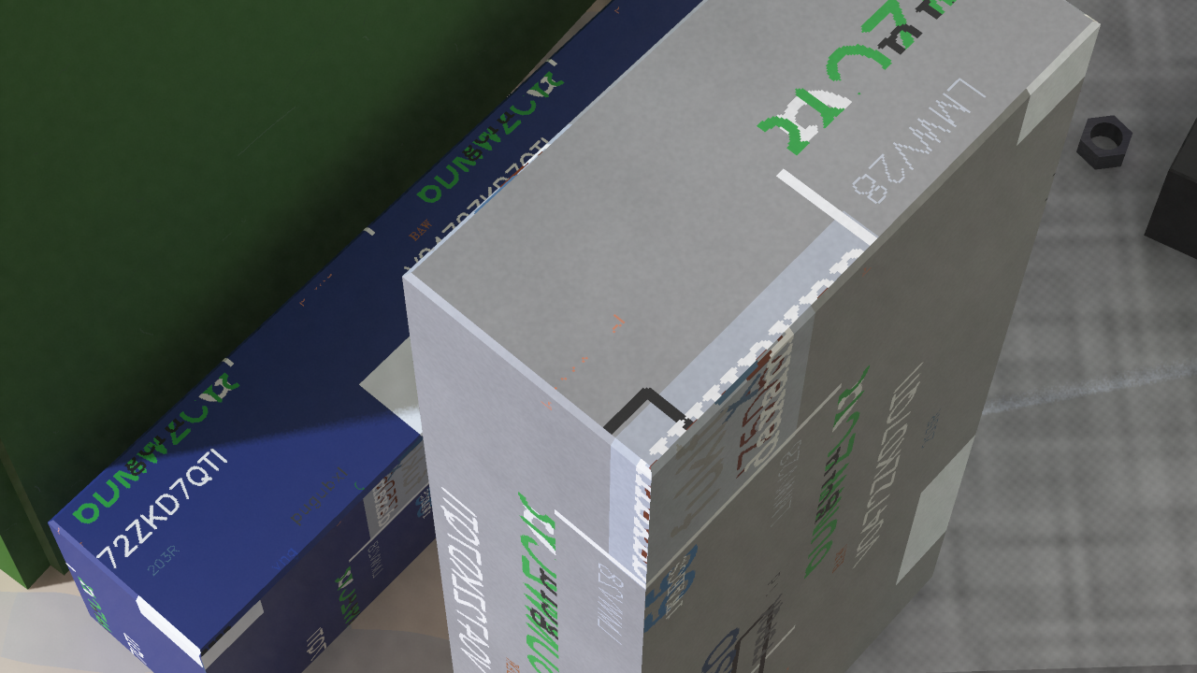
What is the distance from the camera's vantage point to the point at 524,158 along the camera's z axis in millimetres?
464

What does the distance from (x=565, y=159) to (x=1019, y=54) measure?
59 millimetres

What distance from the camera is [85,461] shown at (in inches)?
17.75

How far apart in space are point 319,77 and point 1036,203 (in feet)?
0.49

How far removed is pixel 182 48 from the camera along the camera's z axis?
39.8cm

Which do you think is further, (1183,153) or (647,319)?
(1183,153)

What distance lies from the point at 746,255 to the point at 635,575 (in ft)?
0.14

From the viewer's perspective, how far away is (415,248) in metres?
0.45

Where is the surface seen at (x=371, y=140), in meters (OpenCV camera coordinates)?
(-0.043, -0.037, 0.478)

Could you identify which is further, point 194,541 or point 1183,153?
point 1183,153

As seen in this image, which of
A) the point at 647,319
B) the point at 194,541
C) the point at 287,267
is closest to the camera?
the point at 647,319

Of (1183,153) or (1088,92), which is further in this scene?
(1088,92)

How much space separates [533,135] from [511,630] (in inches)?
4.98

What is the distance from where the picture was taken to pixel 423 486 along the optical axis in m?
0.45

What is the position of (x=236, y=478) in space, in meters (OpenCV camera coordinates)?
(-0.063, 0.024, 0.432)

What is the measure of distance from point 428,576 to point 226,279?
0.222 feet

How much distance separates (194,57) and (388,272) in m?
0.07

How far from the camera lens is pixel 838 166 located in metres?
0.30

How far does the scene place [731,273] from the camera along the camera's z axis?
0.30 meters

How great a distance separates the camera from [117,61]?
384 mm

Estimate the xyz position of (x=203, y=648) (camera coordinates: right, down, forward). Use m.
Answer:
(-0.066, 0.052, 0.417)

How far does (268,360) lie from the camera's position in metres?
0.44

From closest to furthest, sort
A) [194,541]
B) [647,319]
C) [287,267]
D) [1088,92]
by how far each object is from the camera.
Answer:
[647,319]
[194,541]
[287,267]
[1088,92]
